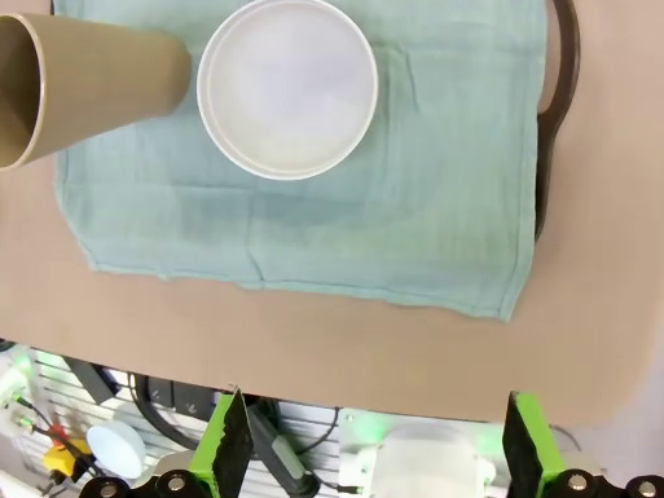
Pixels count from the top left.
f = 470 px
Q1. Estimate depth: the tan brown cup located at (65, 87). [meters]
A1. 0.197

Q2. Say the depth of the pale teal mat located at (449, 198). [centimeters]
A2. 31.1

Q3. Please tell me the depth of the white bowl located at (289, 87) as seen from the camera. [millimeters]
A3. 309

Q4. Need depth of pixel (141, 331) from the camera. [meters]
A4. 0.439

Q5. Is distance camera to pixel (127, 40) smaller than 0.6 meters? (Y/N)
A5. Y

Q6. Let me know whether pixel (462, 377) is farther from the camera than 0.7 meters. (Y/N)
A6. N

